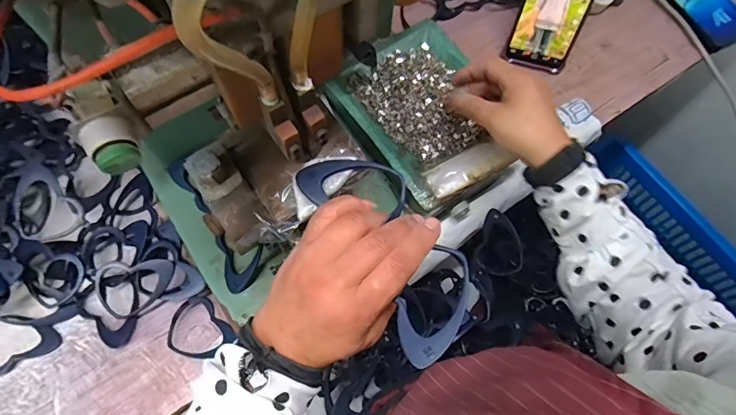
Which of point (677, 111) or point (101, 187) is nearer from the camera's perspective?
point (101, 187)

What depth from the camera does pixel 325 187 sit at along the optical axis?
0.303 metres

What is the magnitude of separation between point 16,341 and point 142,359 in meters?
0.124

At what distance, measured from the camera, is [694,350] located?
315 mm

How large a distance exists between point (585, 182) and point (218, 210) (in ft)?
0.950

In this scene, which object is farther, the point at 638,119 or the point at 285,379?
the point at 638,119

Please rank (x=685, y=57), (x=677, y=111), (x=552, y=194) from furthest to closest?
1. (x=677, y=111)
2. (x=685, y=57)
3. (x=552, y=194)

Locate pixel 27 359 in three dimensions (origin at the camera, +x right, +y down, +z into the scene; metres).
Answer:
(-0.334, 0.149, 0.432)

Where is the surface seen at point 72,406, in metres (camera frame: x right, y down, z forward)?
(-0.282, 0.190, 0.420)

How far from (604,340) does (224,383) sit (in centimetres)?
33.8

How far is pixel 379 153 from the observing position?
45.0 centimetres

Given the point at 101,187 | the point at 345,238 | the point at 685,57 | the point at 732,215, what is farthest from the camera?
the point at 732,215

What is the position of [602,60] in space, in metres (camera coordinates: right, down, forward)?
(0.311, -0.195, 0.585)

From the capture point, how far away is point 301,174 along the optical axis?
0.303 metres

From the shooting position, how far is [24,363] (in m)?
0.430

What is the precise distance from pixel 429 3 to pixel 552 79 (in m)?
0.196

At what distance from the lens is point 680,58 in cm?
59.3

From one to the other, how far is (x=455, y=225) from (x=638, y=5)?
443mm

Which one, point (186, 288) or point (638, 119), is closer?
point (186, 288)

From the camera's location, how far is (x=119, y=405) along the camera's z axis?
1.385 ft

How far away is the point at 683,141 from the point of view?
3.193 ft

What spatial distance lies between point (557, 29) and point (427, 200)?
0.297m

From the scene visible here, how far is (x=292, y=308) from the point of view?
0.881 ft
